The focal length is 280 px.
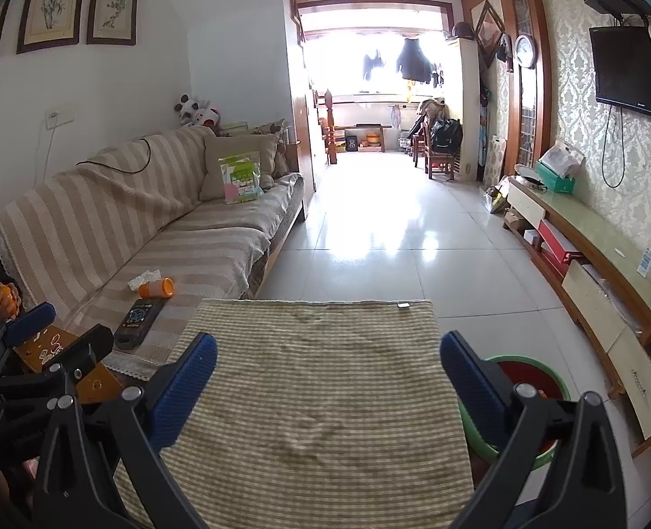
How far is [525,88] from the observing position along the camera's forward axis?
4.744ft

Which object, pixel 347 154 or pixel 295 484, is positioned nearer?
pixel 295 484

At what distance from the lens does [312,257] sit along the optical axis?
1637mm

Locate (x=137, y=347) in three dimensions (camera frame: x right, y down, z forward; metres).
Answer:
(-0.488, 0.219, 0.567)

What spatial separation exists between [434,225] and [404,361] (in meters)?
1.631

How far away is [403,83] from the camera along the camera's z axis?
11.515 feet

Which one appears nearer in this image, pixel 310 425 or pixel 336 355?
pixel 310 425

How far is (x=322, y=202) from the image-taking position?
2.419m

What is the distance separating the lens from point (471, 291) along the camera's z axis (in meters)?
1.244

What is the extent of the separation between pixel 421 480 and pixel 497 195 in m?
2.354

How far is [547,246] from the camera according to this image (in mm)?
1166

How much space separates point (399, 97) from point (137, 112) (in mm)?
3982

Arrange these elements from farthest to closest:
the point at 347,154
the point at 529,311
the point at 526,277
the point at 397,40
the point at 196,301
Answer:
the point at 347,154, the point at 397,40, the point at 526,277, the point at 529,311, the point at 196,301

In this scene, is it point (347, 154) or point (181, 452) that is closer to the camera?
point (181, 452)

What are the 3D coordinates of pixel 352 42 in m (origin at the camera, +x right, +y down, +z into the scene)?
(0.393, -3.253, 3.062)

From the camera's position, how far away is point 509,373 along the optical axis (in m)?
0.444

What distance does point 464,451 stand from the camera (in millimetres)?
291

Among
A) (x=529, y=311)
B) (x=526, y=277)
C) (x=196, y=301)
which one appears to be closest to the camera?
(x=196, y=301)

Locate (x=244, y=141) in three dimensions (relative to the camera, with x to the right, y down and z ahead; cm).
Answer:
(-50.8, -76.2, 154.9)

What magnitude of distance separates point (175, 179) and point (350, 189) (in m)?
1.763

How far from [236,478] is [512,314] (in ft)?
4.179

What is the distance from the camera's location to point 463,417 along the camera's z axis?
0.345 meters

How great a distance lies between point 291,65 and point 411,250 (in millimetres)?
1598
